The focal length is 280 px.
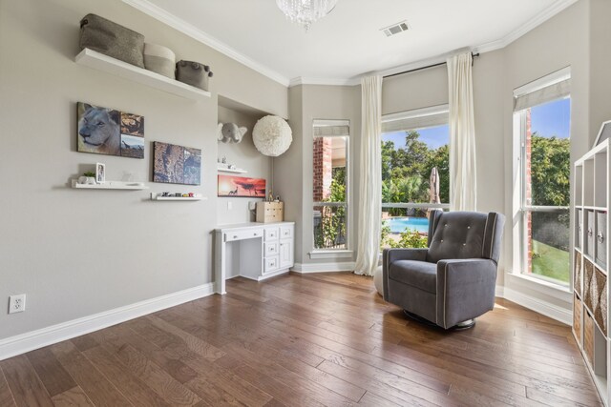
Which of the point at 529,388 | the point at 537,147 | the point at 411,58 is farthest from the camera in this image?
the point at 411,58

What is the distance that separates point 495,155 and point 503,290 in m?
1.57

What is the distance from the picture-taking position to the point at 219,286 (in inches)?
130

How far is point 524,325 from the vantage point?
8.28 feet

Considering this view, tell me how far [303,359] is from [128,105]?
8.67 feet

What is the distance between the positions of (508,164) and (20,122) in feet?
14.8

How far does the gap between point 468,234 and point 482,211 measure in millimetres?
856

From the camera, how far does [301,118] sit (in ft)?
14.2

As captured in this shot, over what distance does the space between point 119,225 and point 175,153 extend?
887 millimetres

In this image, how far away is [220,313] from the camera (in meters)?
2.74

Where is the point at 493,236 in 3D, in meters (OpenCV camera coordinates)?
(1.69, 0.30, 2.54)

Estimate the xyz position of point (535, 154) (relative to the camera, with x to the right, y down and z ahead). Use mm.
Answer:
(2502, -531, 3066)

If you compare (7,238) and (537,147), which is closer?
(7,238)

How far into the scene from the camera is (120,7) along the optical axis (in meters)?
2.52

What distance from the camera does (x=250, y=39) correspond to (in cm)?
330

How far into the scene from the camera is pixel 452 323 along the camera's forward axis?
7.48ft

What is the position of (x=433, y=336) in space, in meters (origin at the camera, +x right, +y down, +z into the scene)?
(1.04, 1.09, 2.29)

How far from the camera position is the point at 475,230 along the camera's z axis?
2711 mm

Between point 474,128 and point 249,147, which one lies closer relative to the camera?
point 474,128

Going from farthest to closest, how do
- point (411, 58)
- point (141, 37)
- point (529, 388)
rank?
1. point (411, 58)
2. point (141, 37)
3. point (529, 388)

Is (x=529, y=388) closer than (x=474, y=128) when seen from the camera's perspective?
Yes

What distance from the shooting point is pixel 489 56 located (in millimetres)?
3363

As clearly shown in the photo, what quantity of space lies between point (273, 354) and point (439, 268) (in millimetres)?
1470
